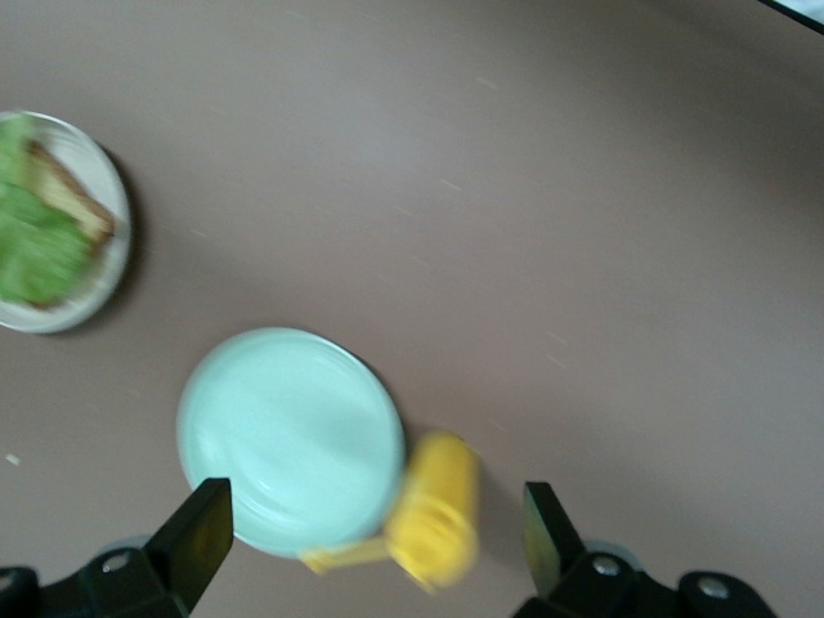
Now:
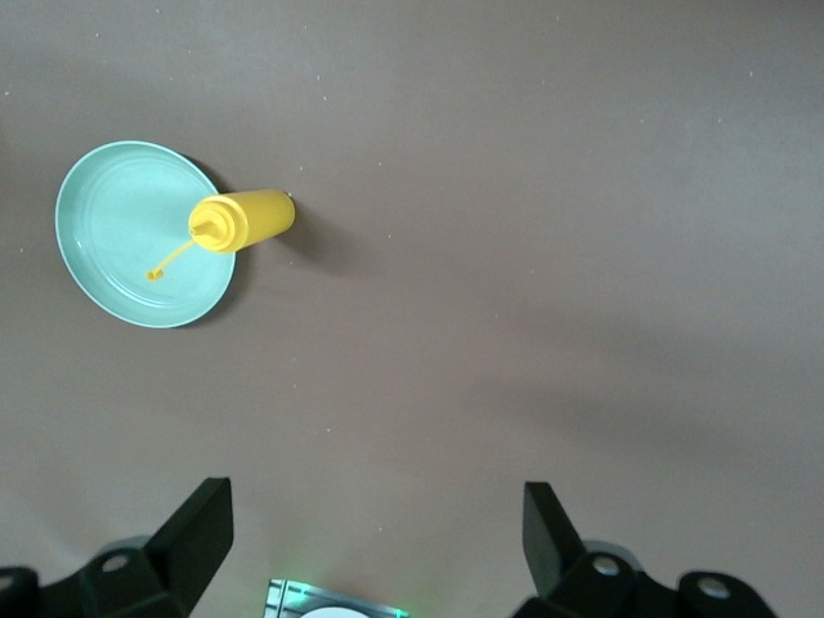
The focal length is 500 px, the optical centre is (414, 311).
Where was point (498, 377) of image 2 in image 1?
out of view
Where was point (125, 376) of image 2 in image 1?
hidden
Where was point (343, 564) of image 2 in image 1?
out of view
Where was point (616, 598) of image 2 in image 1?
on the gripper
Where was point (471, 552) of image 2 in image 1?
out of view
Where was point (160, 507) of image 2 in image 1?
out of view
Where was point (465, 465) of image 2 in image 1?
out of view
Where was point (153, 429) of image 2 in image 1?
out of view
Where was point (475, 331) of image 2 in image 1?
out of view
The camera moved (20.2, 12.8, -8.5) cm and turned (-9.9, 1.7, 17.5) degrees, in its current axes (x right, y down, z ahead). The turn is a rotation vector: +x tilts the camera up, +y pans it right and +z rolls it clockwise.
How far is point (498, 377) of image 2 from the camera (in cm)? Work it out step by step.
Match in image 1: out of view, so can't triangulate
Depth ≈ 56.6 cm
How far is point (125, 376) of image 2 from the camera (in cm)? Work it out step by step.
Match in image 1: hidden, so can't triangulate
Depth ≈ 59.6 cm
